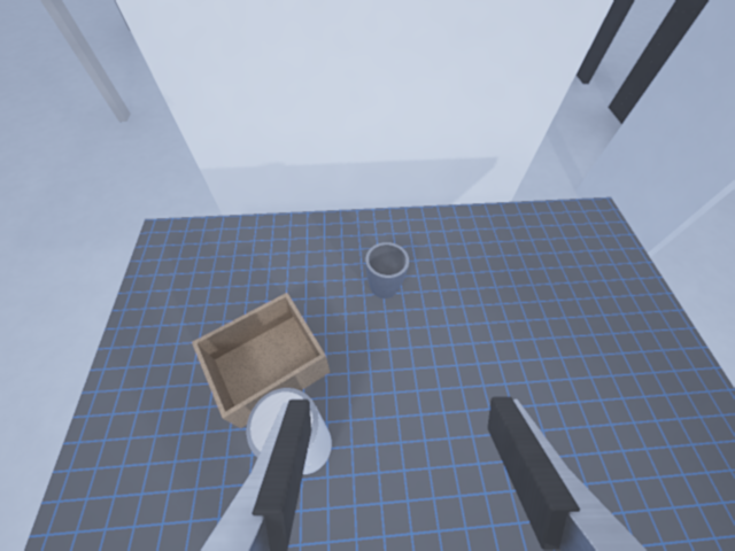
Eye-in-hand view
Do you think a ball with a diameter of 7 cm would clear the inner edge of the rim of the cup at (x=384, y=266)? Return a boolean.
False

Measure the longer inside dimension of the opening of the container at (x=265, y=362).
Approximately 10 cm

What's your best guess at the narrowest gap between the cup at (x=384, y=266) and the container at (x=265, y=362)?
Approximately 10 cm

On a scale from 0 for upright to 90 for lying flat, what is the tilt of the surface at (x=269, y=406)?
Approximately 89 degrees

